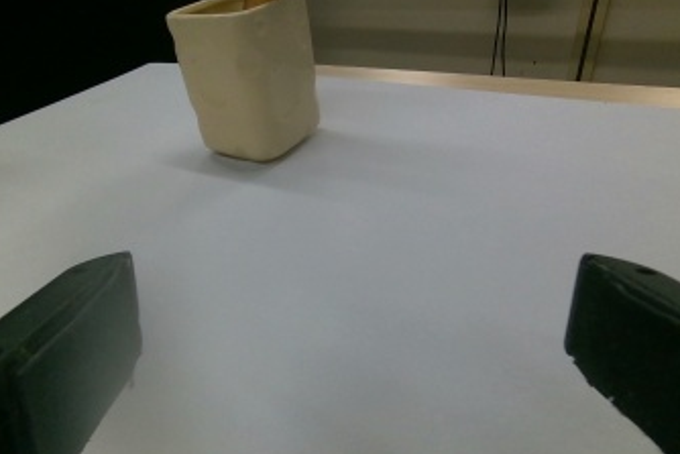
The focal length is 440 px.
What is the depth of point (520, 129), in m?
0.333
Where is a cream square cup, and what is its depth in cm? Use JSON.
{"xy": [243, 49], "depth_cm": 28.8}
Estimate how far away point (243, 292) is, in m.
0.230
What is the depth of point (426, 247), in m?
0.238
